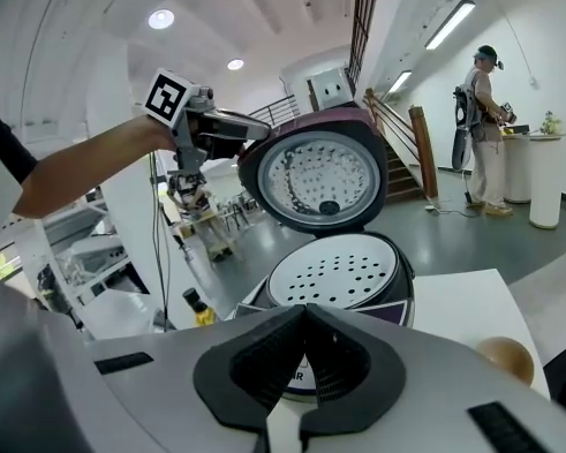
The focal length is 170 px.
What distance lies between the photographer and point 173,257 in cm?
106.8

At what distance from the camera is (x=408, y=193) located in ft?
6.99

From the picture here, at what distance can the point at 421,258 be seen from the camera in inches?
44.29

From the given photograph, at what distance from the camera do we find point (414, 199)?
2.07 m

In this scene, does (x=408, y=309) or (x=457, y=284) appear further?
(x=457, y=284)

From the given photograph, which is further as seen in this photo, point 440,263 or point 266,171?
point 440,263

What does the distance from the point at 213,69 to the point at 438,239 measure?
8761 millimetres

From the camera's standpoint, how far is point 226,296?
1.79 metres

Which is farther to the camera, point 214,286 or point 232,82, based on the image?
point 232,82

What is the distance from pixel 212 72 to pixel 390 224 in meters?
8.31

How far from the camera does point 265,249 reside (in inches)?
99.47

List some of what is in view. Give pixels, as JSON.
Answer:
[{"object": "lid", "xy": [315, 174]}]

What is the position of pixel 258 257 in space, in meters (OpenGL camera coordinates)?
(-0.336, -0.428, -2.385)

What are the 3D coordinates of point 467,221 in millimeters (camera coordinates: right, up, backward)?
(1790, 30, -1147)

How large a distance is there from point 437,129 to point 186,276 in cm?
493.3

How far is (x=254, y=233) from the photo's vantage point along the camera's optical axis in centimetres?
352.9

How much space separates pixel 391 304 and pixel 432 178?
2.63 metres

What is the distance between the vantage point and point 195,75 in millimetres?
5362
